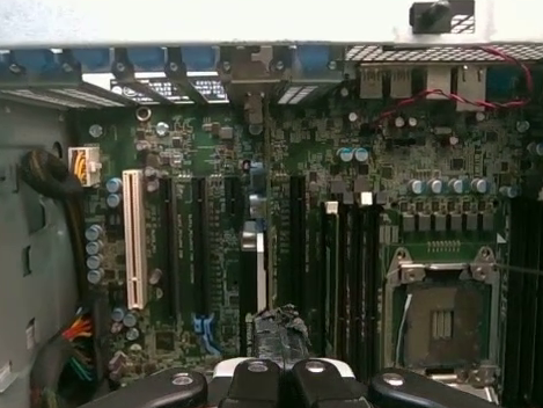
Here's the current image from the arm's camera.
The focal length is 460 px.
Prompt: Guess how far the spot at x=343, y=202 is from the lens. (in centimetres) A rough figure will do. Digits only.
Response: 28

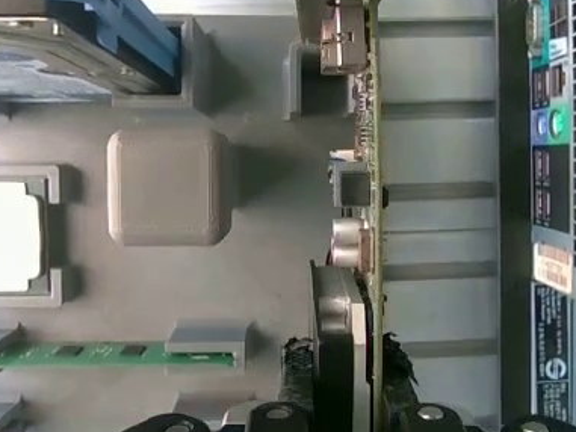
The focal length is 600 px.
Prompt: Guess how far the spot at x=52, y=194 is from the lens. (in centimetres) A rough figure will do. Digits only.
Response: 28

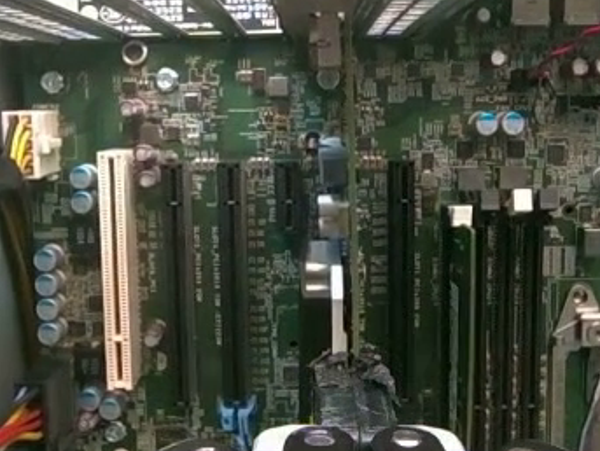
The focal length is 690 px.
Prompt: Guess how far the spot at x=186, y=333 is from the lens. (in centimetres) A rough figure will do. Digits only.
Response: 25

